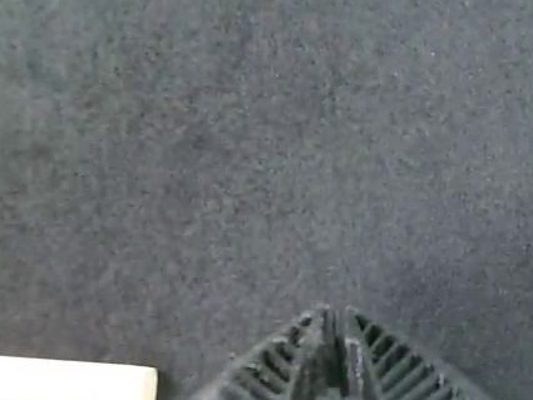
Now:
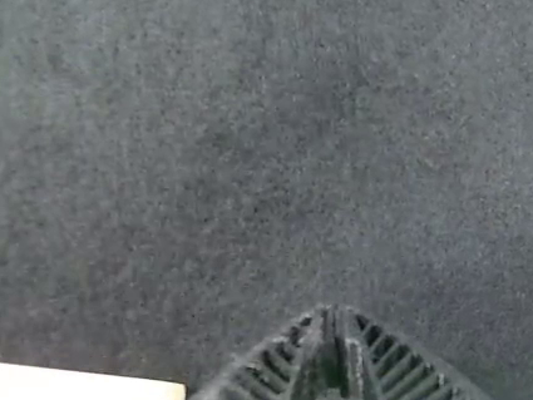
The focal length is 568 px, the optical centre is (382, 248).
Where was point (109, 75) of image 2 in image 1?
[88, 79]
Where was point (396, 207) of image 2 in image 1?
[378, 206]
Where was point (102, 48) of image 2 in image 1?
[80, 52]
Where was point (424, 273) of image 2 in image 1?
[406, 272]
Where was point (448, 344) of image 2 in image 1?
[431, 342]
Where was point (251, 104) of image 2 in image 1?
[231, 105]
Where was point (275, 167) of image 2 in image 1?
[255, 168]
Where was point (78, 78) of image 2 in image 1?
[57, 82]
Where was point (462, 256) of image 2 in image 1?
[444, 254]
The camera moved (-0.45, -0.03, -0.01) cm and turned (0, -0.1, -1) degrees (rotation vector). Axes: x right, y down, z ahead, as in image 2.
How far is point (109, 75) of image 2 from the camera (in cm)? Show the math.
Match in image 1: (88, 79)
Lens distortion: small
Without the rotation = (88, 79) rotated by (0, 0.1, 1) degrees = (92, 74)
Parallax in x = 92 - 109 = -17 px
Pixels from centre = 92 - 382 = -290 px
Depth = (focal length · move right - pixels from centre · move ahead) / parallax = (568 · (-0.45) - (-290) · (-0.01)) / (-17) = (-255.6 - 2.9) / (-17) = -258.5 / (-17) = 15.2 cm
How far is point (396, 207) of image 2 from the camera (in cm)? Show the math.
Match in image 1: (378, 206)
Lens distortion: small
Without the rotation = (378, 206) rotated by (0, 0.1, 1) degrees = (380, 206)
Parallax in x = 380 - 396 = -16 px
Pixels from centre = 380 - 382 = -2 px
Depth = (focal length · move right - pixels from centre · move ahead) / parallax = (568 · (-0.45) - (-2) · (-0.01)) / (-16) = (-255.6 - 0.02) / (-16) = -255.62 / (-16) = 16.0 cm
